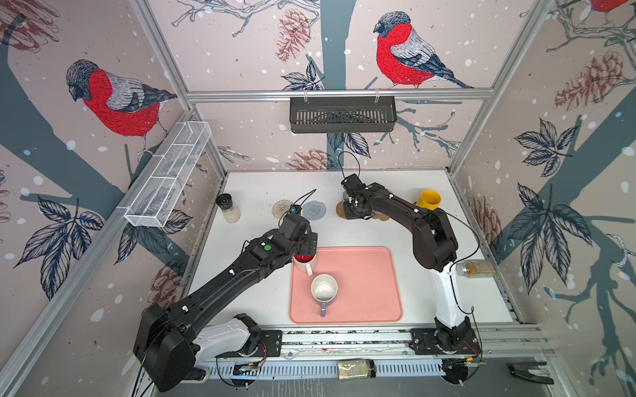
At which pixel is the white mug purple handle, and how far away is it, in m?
(324, 288), 0.846 m
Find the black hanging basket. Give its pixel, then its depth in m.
(341, 115), 1.073 m
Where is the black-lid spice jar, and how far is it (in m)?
(224, 201), 0.974 m
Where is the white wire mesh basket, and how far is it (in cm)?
(193, 136), 93.8 cm
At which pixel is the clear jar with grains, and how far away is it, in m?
(479, 268), 0.850 m
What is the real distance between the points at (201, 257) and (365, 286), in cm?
64.2
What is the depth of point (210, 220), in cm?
110.7
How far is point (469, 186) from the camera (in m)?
1.129
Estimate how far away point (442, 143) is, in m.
1.165
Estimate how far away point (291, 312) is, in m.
0.801
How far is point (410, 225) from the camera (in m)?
0.584
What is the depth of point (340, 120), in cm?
107.5
